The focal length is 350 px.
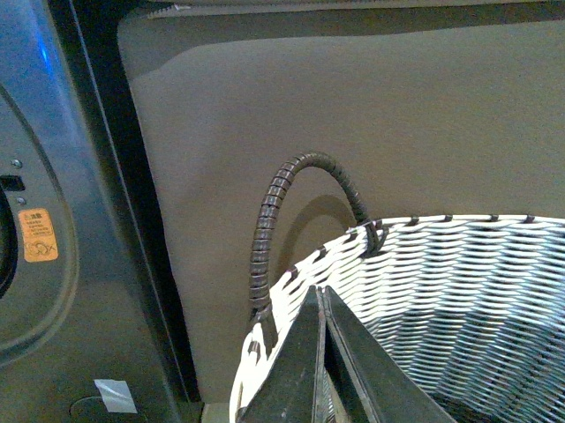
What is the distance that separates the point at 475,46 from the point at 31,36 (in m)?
0.322

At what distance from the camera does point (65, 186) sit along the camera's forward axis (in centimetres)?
30.9

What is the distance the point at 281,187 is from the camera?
21.0cm

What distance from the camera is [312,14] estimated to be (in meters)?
0.253

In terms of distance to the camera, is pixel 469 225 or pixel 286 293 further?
pixel 469 225

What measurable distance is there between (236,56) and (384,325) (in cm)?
29.4

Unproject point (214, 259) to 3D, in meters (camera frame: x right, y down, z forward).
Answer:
(-0.070, 0.045, 0.365)

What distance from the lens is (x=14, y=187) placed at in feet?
1.031

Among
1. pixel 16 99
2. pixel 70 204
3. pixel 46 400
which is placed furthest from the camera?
pixel 46 400

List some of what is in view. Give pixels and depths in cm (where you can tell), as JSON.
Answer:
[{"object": "washing machine", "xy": [53, 221], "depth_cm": 33.1}, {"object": "woven basket", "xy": [459, 274], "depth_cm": 34.6}, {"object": "dark hoop handle", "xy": [274, 203]}]

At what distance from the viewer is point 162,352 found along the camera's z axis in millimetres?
422

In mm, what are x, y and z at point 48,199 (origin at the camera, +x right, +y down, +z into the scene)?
(-215, -15, 319)

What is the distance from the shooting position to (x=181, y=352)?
45.3cm

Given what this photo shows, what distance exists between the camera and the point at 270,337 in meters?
0.207

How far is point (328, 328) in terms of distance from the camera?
3.15 inches

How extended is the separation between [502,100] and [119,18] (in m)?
0.307

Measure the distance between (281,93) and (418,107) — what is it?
0.361 ft
